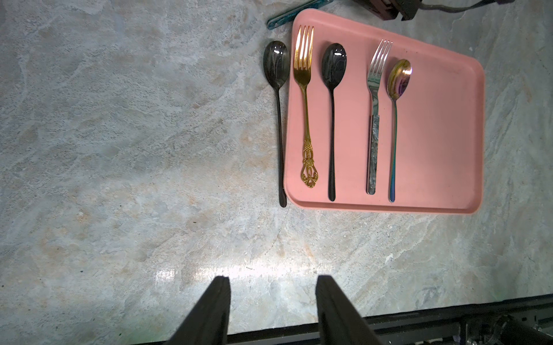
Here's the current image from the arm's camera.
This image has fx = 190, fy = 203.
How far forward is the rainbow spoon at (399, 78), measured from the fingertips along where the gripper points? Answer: approx. 27.9 cm
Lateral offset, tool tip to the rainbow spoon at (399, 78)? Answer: right by 20.2 cm
